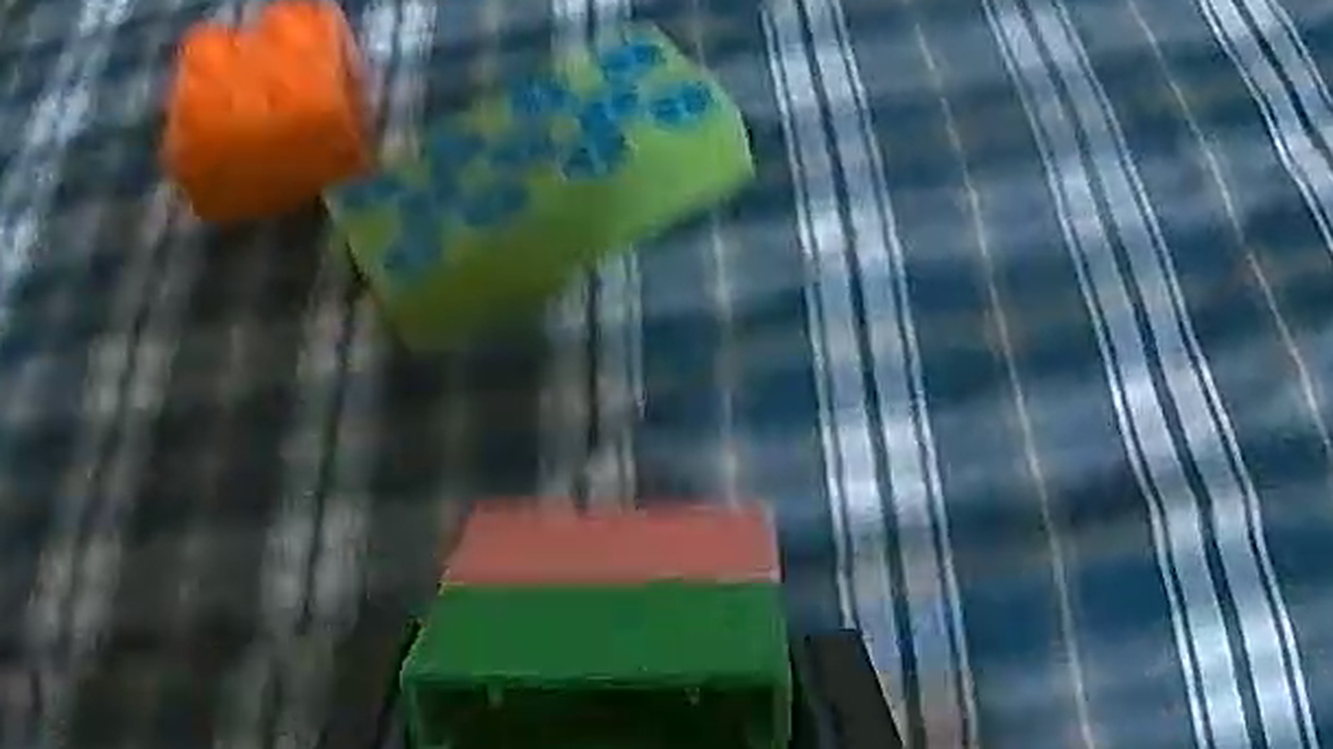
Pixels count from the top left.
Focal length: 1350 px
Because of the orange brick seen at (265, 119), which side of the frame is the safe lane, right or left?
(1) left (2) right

(2)

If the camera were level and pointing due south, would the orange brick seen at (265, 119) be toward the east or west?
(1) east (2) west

(1)

